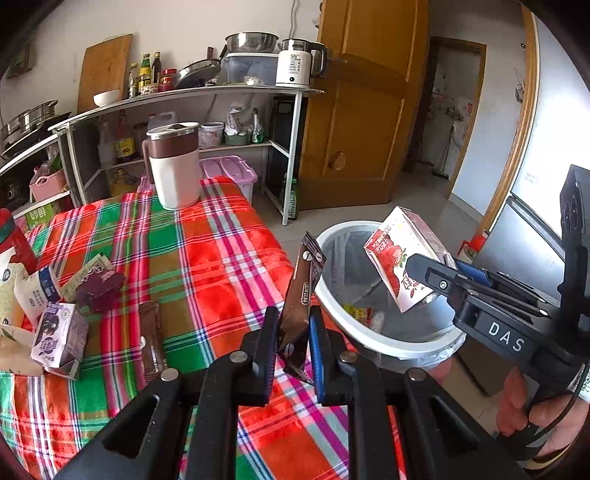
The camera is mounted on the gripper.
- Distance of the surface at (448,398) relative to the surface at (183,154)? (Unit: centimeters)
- 37.2 centimeters
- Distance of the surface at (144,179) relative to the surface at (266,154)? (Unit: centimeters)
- 73.6 centimeters
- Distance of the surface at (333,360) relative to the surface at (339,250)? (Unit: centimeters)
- 28.9 centimeters
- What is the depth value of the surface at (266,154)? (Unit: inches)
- 50.9 inches
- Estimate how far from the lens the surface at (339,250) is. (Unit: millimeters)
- 357 millimeters
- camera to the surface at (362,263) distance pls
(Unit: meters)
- 0.397 meters
